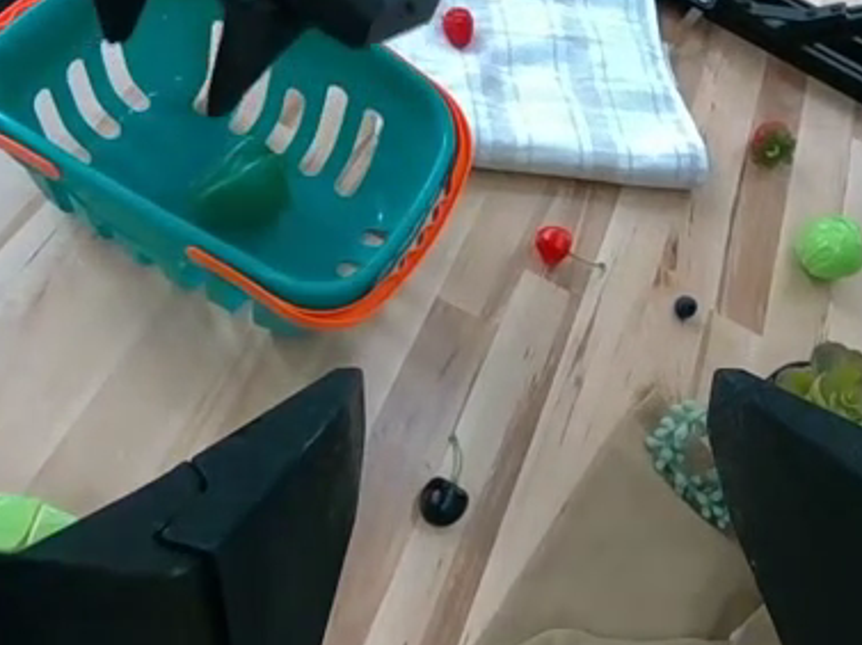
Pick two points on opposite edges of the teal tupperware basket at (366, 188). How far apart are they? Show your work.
True span ≈ 24.3 cm
Edge pixels: (11, 7), (425, 250)
Apparent span = √((425 − 11)² + (250 − 7)²) = 480 px
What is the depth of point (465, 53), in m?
0.546
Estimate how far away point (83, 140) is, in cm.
41.9
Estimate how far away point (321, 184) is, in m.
0.472
